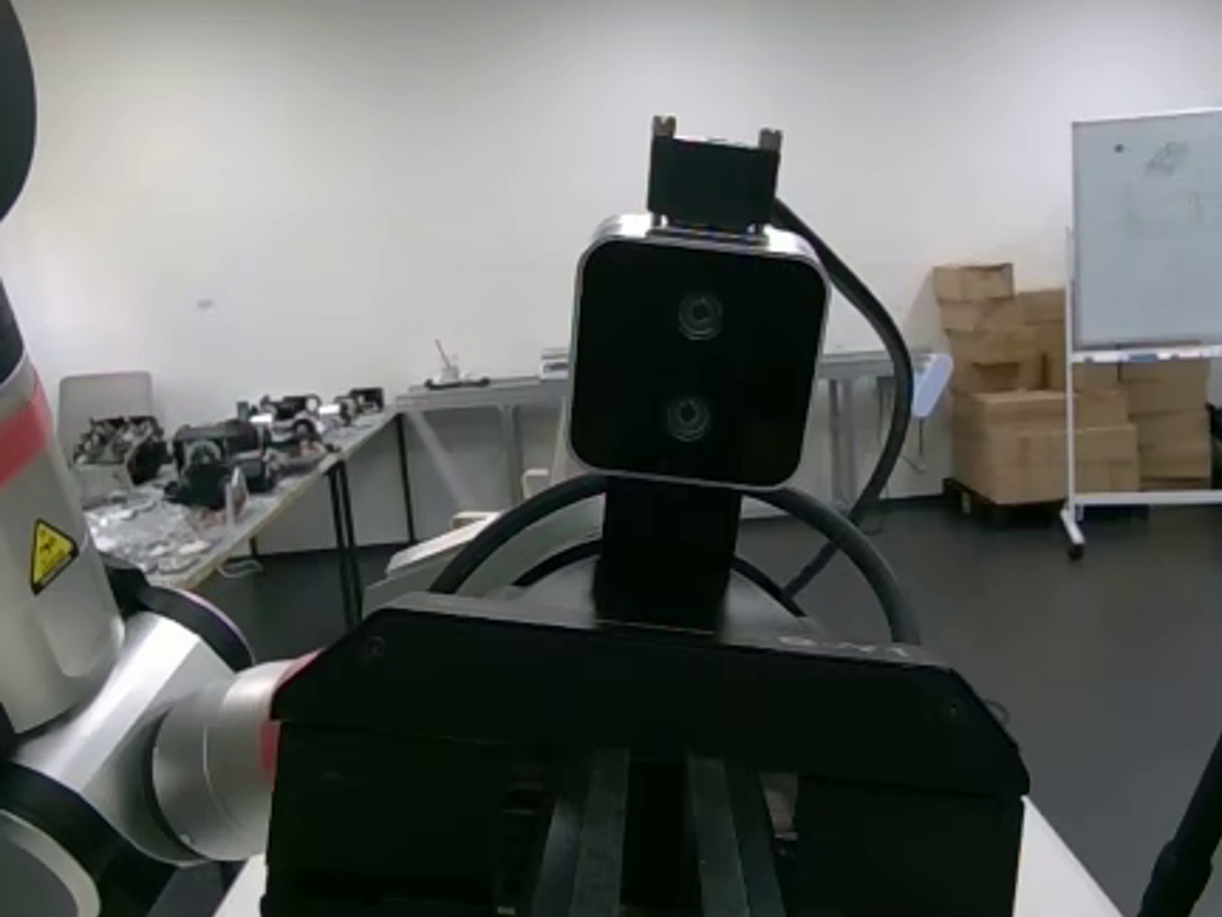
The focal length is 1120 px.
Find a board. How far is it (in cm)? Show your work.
Pixel: (1161, 230)
Opposite edges: (1209, 112), (1221, 341)
Size in the image = √((1221 − 1209)² + (341 − 112)²) = 229 px
Physical size ≈ 88.6 cm
Depth = focal length × physical size ÷ size in the image = 1120 × 88.6 ÷ 229 = 433.3 cm
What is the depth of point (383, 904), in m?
0.168
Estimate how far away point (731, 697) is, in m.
0.173
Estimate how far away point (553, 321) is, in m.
4.954
